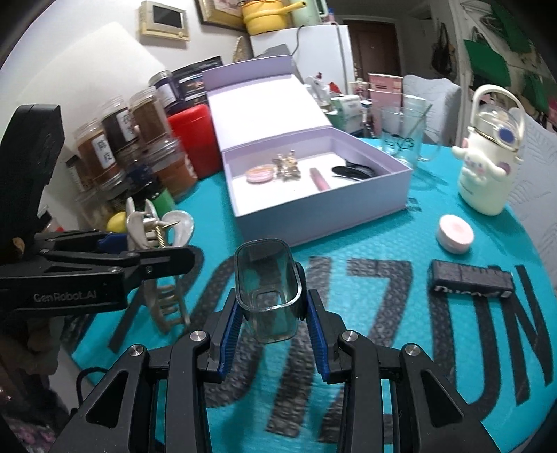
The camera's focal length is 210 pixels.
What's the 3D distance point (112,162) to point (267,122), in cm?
Roughly 30.6cm.

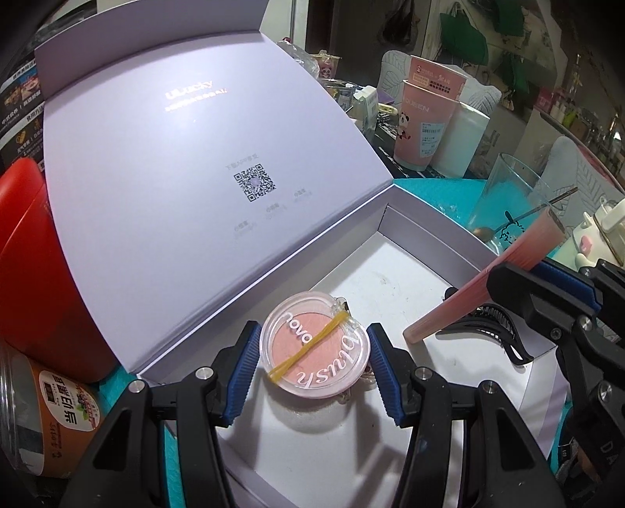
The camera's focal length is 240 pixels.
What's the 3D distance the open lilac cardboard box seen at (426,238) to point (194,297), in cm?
Roughly 18.1cm.

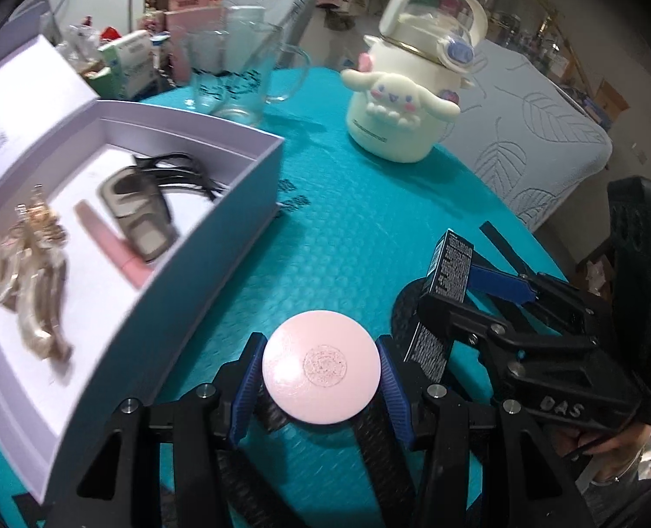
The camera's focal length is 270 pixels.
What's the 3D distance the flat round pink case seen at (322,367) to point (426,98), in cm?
Roughly 20.0cm.

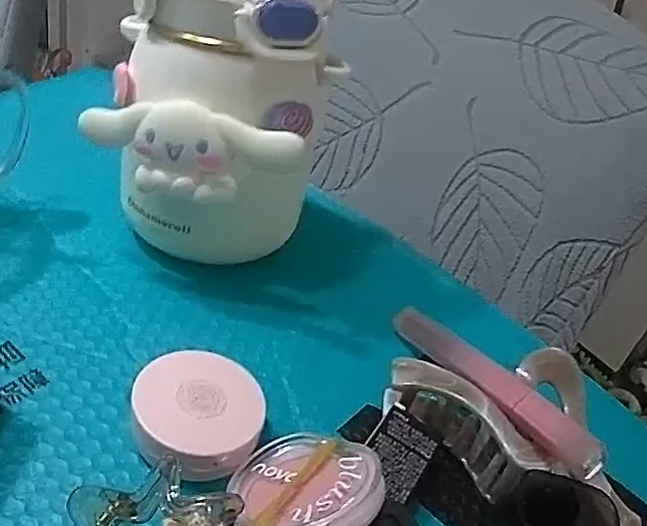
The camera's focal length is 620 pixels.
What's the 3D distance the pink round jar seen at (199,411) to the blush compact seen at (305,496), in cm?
Roughly 5.1cm.

